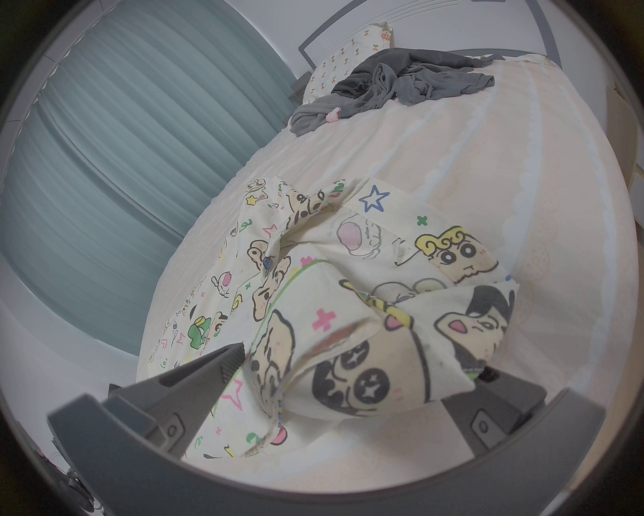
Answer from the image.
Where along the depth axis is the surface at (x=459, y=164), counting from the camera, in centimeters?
11.8 cm
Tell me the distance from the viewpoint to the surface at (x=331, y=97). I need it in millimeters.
408 mm
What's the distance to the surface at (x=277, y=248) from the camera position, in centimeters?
15.1 cm
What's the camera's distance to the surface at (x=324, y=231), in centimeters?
14.8 cm
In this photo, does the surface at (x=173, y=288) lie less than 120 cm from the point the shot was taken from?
yes
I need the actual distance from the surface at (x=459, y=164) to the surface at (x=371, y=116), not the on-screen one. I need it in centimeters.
26.0 cm
